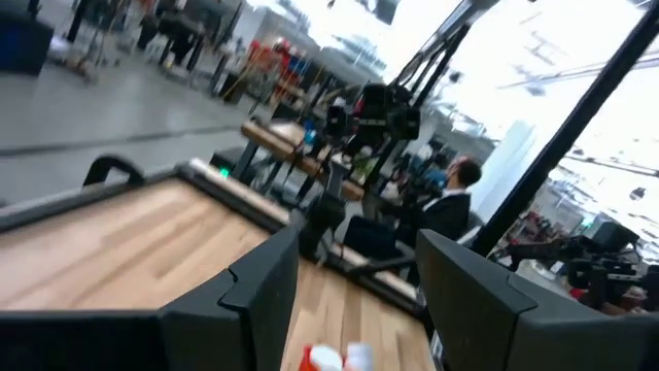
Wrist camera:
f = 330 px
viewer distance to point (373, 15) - 4.6 m
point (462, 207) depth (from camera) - 2.3 m
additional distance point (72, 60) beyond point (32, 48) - 0.6 m
